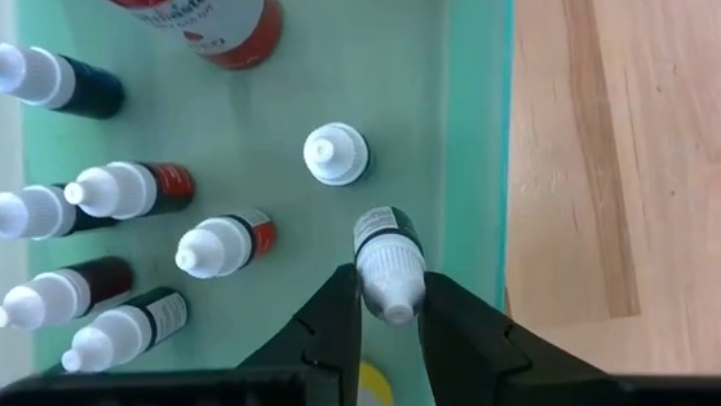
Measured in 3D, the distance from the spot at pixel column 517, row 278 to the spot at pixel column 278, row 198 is 9.1 cm.
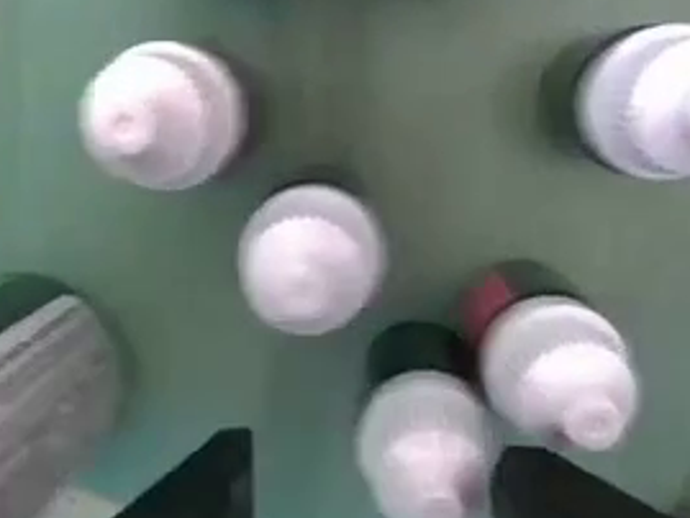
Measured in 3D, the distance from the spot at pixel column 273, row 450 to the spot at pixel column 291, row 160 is 5.1 cm.
